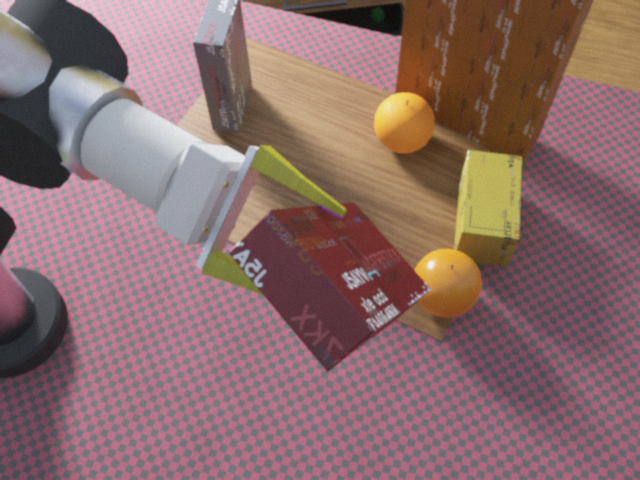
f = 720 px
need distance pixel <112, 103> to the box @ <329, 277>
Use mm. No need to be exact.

About 221 mm.

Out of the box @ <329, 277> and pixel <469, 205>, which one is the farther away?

Pixel <469, 205>.

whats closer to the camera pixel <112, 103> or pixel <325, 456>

Pixel <112, 103>.

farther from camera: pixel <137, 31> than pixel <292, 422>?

Yes.

